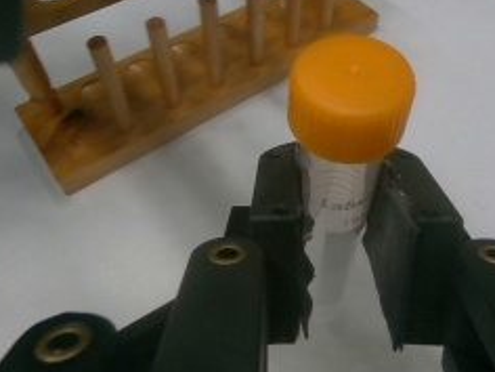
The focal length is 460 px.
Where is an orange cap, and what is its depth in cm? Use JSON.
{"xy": [351, 80], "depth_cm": 5.9}
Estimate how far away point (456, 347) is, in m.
0.076
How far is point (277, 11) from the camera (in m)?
0.327
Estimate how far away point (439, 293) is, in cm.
7.7
